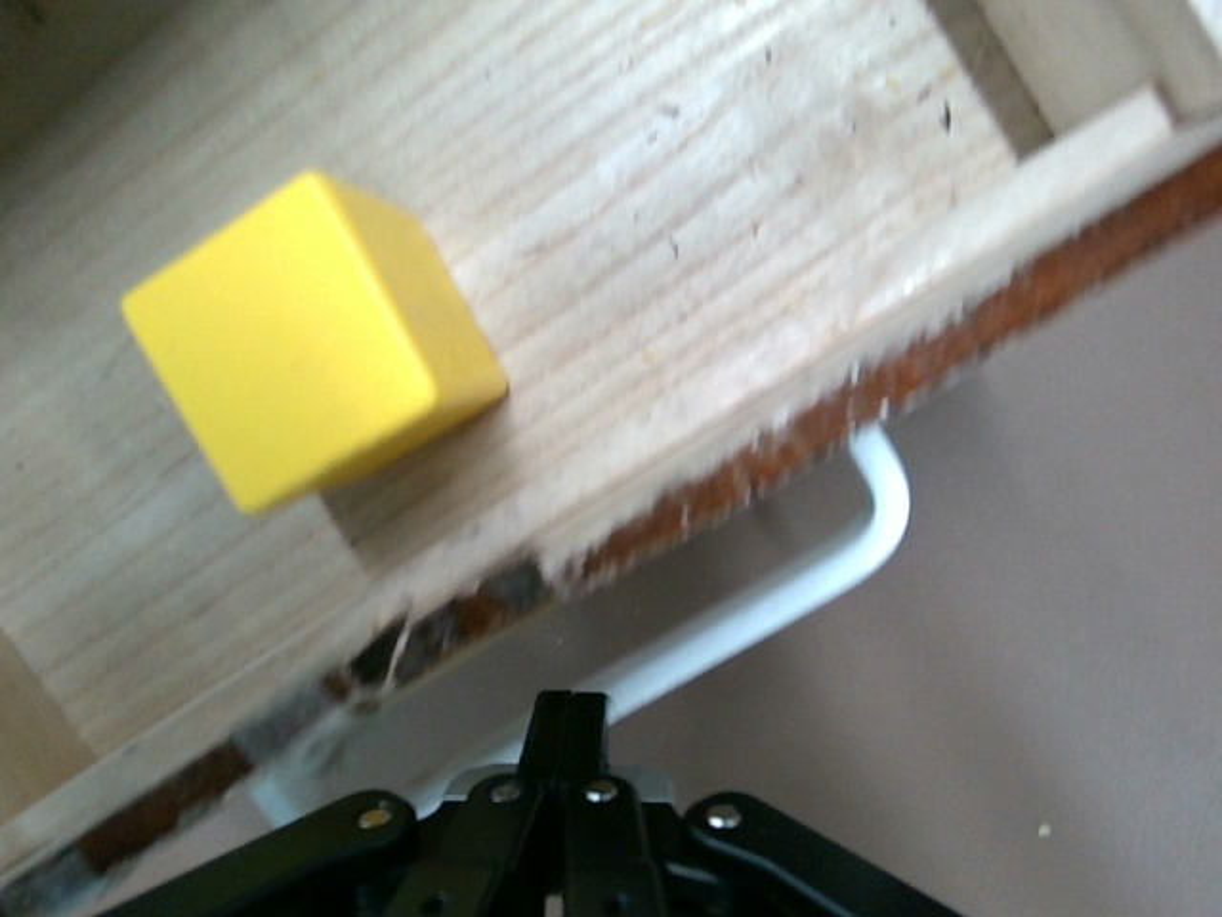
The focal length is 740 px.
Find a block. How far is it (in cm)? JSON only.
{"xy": [312, 342], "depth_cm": 13.8}
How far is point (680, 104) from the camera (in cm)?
17.1
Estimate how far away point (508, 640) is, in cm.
31.6
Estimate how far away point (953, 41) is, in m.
0.162
